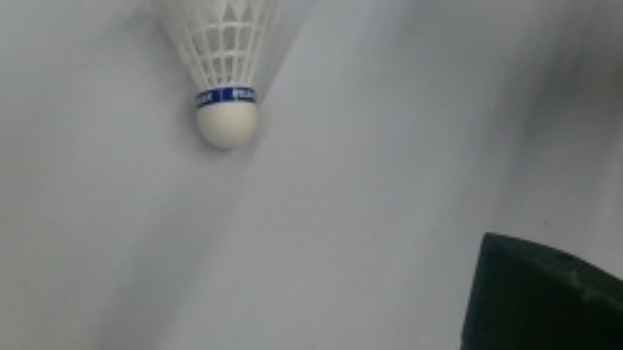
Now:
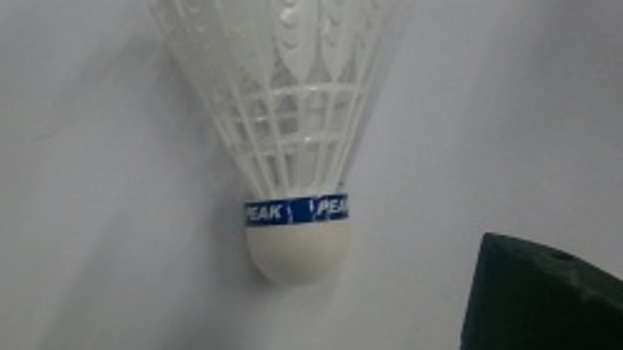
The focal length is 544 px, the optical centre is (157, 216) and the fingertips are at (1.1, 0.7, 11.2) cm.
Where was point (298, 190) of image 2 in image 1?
[223, 84]
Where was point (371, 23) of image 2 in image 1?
out of view
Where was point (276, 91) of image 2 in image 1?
[206, 26]
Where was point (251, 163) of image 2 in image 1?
[197, 71]
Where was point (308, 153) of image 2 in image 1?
[227, 63]
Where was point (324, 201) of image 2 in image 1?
[236, 90]
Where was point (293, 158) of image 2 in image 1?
[219, 66]
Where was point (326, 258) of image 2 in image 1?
[242, 125]
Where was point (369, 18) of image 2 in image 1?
out of view
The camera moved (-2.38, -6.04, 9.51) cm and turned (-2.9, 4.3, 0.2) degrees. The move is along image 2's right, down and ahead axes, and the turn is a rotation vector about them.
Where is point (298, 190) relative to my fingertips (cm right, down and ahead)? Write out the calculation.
Match in image 1: (223, 84)
Lens distortion: small
Corrected for the turn = (223, 84) rotated by (2.9, -4.3, -0.2) degrees = (182, 55)
Parallax in y = 55 - 190 = -135 px
Pixels from centre = 55 - 216 = -161 px
Depth = (focal length · move down - pixels from centre · move ahead) / parallax = (544 · (-6.04) - (-161) · 9.51) / (-135) = (-3285.76 - (-1531.11)) / (-135) = -1754.65 / (-135) = 13.0 cm
Right of the camera = (x - centre x) · depth / focal length = (298 - 157) · 13.0 / 544 = 3.4 cm
Down from the camera = (y - centre y) · depth / focal length = (190 - 216) · 13.0 / 544 = -0.6 cm
From the fingertips = (right, down, depth) - fingertips = (3.4, -0.6, 13.0) - (1.1, 0.7, 11.2) = (2.3, -1.3, 1.8) cm
Between the fingers? no
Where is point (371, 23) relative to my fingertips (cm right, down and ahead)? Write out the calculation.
Match in image 1: out of view, so can't triangulate
Estimated depth ≈ 12.3 cm
Right of the camera = (x - centre x) · depth / focal length = (371 - 157) · 12.3 / 544 = 4.8 cm
Down from the camera = (y - centre y) · depth / focal length = (23 - 216) · 12.3 / 544 = -4.4 cm
From the fingertips = (right, down, depth) - fingertips = (4.8, -4.4, 12.3) - (1.1, 0.7, 11.2) = (3.7, -5.1, 1.1) cm
Between the fingers? no
